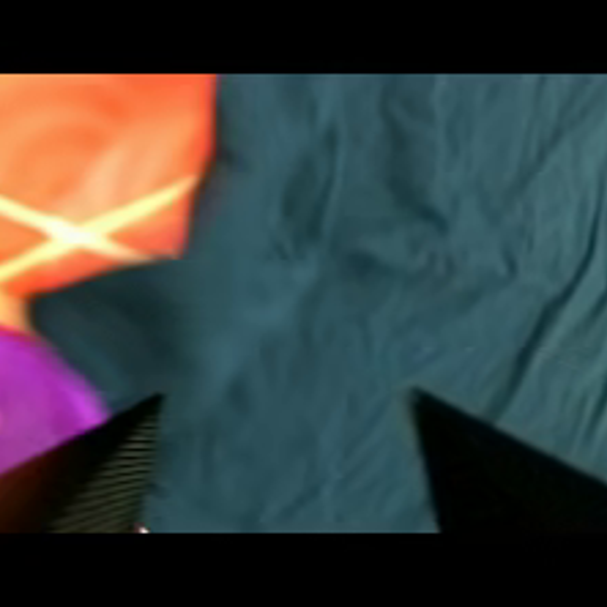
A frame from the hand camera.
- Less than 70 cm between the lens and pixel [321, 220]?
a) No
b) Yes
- b) Yes
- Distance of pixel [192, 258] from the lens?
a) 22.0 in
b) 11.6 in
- b) 11.6 in
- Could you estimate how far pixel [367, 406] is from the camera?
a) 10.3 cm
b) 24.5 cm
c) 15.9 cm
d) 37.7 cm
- d) 37.7 cm
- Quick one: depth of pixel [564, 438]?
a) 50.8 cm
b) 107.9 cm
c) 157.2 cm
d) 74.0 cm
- a) 50.8 cm
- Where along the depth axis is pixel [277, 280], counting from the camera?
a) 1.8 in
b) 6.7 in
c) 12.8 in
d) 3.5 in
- c) 12.8 in
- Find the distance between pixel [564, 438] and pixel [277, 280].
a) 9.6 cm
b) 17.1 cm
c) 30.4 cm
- c) 30.4 cm
